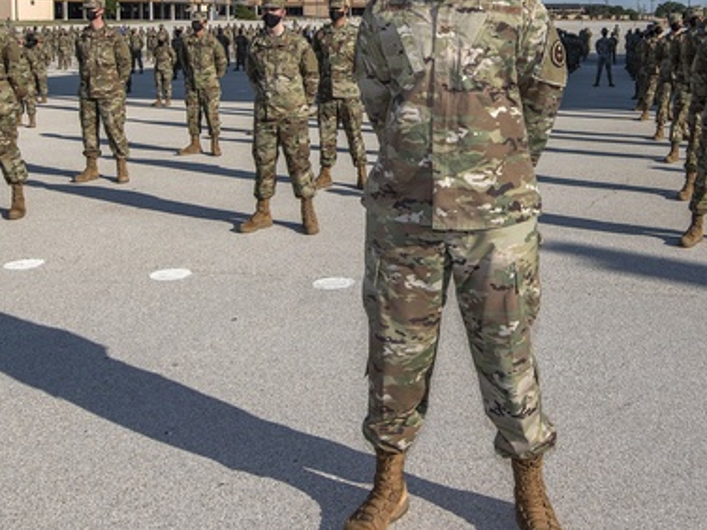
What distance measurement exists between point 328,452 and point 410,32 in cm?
175

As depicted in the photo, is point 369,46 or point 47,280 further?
point 47,280

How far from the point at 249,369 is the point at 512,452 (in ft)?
6.48

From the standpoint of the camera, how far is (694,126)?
7.86 metres

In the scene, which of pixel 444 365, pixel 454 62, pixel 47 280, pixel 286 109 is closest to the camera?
pixel 454 62

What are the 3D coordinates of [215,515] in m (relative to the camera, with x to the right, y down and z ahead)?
(-0.46, 0.83, 3.53)

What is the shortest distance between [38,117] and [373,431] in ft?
56.7

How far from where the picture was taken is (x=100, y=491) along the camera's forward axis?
3.73 metres

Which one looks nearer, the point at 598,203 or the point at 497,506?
the point at 497,506

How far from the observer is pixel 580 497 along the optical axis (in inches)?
141

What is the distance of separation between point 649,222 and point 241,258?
11.4 ft

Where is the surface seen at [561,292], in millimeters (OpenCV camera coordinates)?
(1286, 157, 6184)

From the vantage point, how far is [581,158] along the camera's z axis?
12589 millimetres

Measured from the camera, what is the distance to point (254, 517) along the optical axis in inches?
138

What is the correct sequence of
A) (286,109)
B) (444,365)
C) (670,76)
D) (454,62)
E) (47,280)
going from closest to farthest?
(454,62)
(444,365)
(47,280)
(286,109)
(670,76)

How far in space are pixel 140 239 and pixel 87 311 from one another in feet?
6.83

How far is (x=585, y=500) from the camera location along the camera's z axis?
11.6 ft

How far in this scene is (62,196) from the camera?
33.4 feet

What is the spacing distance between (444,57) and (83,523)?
6.38ft

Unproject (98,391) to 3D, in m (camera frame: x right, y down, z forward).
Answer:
(-1.13, 0.55, 4.70)

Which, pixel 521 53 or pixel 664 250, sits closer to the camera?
pixel 521 53

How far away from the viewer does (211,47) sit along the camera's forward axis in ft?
43.2

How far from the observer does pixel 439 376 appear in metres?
4.81
